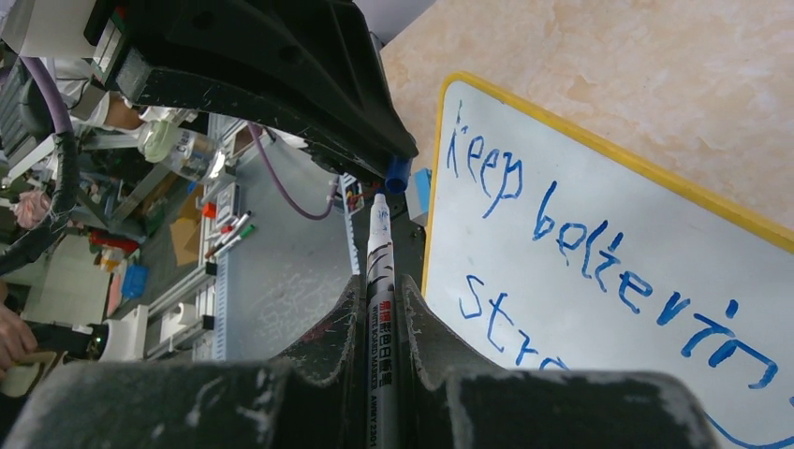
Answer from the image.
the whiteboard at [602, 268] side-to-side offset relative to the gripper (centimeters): 12.0 to the right
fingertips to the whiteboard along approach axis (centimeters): 4.8
